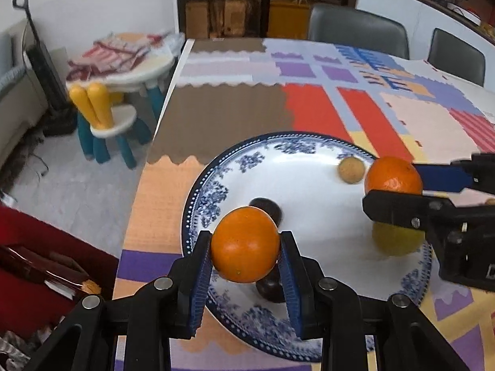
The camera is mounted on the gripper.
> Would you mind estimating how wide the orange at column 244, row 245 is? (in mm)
29 millimetres
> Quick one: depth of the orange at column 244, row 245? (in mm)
95 millimetres
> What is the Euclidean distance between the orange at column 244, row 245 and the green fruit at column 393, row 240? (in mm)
125 millimetres
